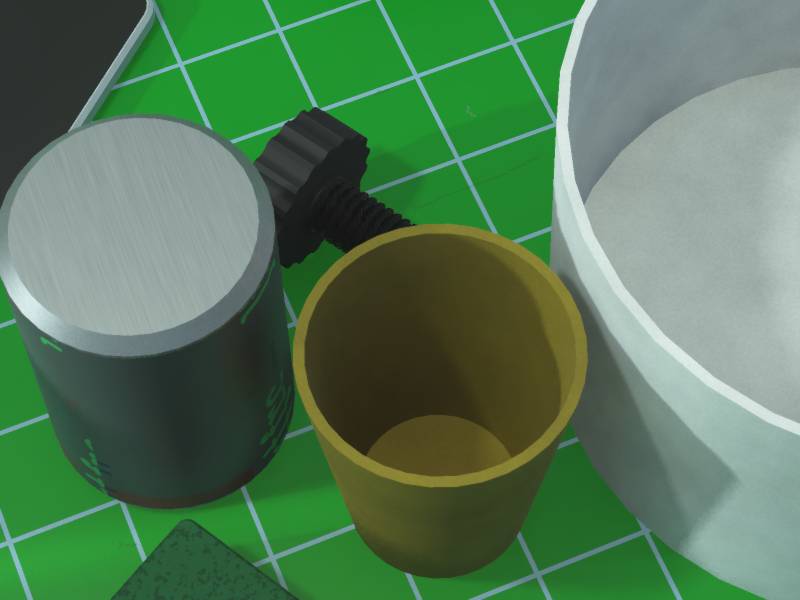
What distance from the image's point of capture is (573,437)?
2.235 feet

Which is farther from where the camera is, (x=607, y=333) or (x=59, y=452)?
(x=59, y=452)

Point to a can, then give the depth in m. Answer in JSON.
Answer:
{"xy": [151, 307], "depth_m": 0.579}

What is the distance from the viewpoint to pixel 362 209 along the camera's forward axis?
68.2 cm

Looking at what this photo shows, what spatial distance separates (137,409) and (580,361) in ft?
0.393

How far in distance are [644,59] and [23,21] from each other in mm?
208

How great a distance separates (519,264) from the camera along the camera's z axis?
60.5 cm

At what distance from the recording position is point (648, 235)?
709 millimetres

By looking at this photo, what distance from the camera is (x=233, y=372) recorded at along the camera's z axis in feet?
1.990

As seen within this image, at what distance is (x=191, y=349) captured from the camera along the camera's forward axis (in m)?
0.581

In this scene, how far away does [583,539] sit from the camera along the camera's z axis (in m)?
0.666

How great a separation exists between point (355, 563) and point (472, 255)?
0.355ft

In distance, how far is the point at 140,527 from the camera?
26.33 inches

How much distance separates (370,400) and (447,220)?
0.275 ft

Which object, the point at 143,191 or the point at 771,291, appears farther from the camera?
the point at 771,291

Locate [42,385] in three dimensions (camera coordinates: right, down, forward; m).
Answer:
(-0.100, 0.024, 0.629)

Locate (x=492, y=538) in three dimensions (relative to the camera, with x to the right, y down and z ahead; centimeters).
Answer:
(2.6, 6.7, 63.3)
